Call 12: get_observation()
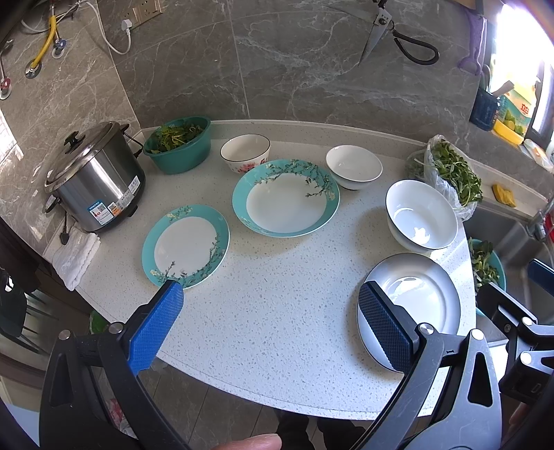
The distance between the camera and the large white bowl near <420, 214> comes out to 14 inches.
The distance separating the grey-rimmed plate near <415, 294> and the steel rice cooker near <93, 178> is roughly 24 inches.
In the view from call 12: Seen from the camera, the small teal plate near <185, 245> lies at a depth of 15 inches.
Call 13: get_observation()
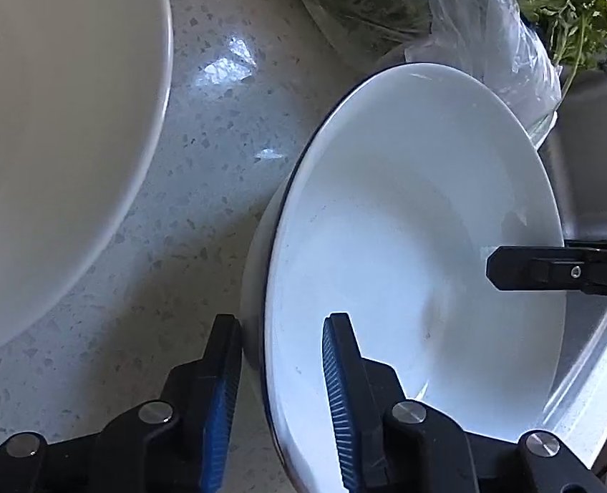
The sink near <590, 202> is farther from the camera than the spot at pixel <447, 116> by 23 inches.
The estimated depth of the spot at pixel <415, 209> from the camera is 7 inches.
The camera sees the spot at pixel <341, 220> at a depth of 6 inches.
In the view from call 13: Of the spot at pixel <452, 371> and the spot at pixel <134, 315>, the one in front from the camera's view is the spot at pixel <134, 315>.
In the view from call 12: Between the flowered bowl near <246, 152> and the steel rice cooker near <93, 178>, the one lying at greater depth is the flowered bowl.
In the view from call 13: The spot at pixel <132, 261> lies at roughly 6 inches from the camera.
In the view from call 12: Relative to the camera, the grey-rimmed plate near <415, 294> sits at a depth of 11 inches.
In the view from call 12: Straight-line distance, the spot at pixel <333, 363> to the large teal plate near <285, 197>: 12 inches.
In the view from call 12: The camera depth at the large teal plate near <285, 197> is 16 inches.
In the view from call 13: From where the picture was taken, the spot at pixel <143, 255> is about 6 inches away.
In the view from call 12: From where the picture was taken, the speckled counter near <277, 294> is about 12 inches away.
